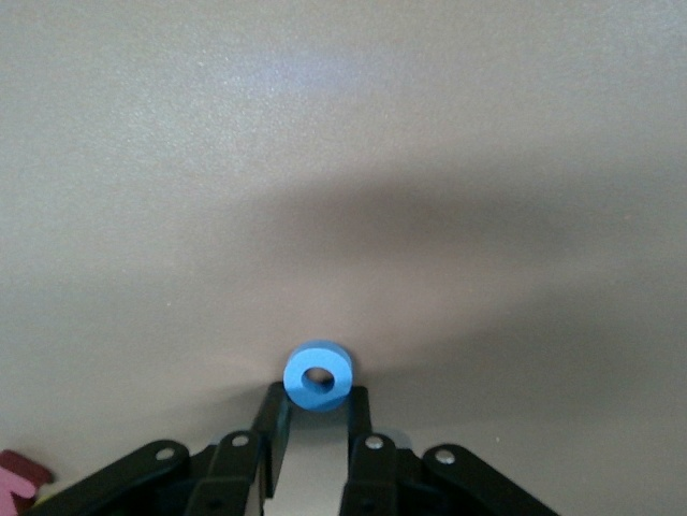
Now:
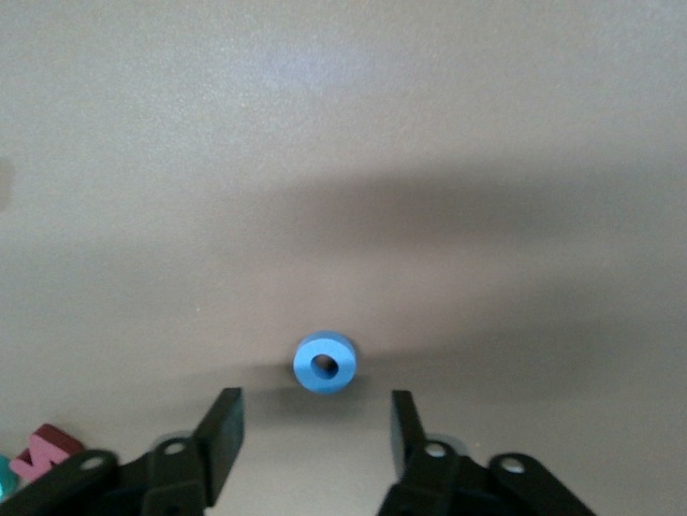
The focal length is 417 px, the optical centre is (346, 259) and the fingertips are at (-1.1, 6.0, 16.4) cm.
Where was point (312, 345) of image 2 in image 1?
[305, 355]
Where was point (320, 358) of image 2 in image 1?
[315, 372]
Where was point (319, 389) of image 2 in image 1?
[313, 406]
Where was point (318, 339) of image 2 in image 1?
[311, 348]
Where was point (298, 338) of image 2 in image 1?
[291, 349]
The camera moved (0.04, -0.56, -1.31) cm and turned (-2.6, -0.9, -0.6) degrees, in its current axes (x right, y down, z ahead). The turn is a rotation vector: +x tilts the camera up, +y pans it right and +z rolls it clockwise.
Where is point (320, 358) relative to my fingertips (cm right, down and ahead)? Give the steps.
In image 1: (315, 372)
Lens distortion: small
Corrected for the turn = (315, 372) rotated by (2.6, 0.9, 0.6) degrees = (321, 352)
Shift in y = 352 - 358 = -6 px, too small to triangulate
Depth ≈ 17.5 cm
Right of the camera = (x - centre x) * depth / focal length = (320 - 346) * 17.5 / 417 = -1.1 cm
Down from the camera = (y - centre y) * depth / focal length = (358 - 259) * 17.5 / 417 = 4.2 cm
From the fingertips = (right, down, depth) - fingertips = (-1.1, 4.2, 17.5) - (-1.1, 6.0, 16.4) = (0.0, -1.8, 1.1) cm
Between the fingers? maybe
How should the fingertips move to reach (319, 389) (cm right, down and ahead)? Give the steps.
In image 1: (313, 406)
Lens distortion: small
Corrected for the turn = (313, 406) rotated by (2.6, 0.9, 0.6) degrees = (319, 385)
Shift in y = 385 - 389 = -4 px, too small to triangulate
Depth ≈ 17.1 cm
Right of the camera = (x - centre x) * depth / focal length = (319 - 346) * 17.1 / 417 = -1.1 cm
Down from the camera = (y - centre y) * depth / focal length = (389 - 259) * 17.1 / 417 = 5.3 cm
From the fingertips = (right, down, depth) - fingertips = (-1.1, 5.3, 17.1) - (-1.1, 6.0, 16.4) = (0.0, -0.7, 0.7) cm
Between the fingers? maybe
